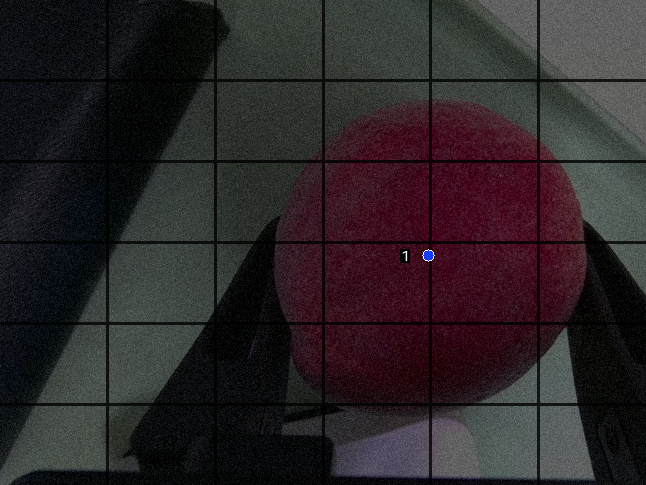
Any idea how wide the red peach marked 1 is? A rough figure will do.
64mm

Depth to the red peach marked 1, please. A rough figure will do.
79mm

